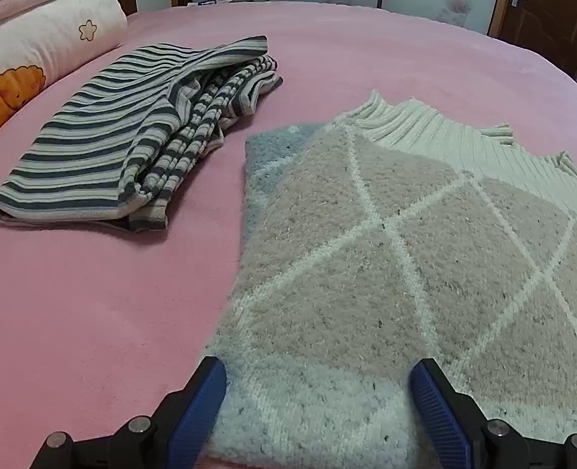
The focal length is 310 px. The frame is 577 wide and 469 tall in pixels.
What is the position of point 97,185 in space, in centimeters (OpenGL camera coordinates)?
(-12.7, 3.7, -17.8)

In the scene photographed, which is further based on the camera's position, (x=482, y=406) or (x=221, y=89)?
(x=221, y=89)

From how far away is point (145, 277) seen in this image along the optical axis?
14.4 cm

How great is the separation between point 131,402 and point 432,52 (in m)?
0.66

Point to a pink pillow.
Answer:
(17, 66)

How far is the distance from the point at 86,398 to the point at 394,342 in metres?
0.13

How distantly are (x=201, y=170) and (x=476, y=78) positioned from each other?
0.44 metres

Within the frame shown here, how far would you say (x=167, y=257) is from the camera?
15.3 cm

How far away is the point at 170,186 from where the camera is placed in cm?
16.8

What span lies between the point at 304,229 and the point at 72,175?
0.19 m

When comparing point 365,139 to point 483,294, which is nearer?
point 483,294

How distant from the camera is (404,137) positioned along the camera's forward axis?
0.598ft

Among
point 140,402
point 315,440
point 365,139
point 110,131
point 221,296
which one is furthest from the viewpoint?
point 110,131

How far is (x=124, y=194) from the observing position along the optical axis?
15.4 centimetres

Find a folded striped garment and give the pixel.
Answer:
[123, 162]

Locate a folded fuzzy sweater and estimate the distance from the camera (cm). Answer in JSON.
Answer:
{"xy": [443, 284], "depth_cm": 10.7}

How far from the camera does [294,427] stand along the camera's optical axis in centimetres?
8.3

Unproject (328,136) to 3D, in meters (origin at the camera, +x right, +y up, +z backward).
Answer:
(0.022, 0.056, -0.170)

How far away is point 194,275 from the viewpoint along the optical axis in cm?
14.4

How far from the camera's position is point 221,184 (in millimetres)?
189

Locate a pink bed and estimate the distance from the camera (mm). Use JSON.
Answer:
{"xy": [62, 305], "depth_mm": 134}
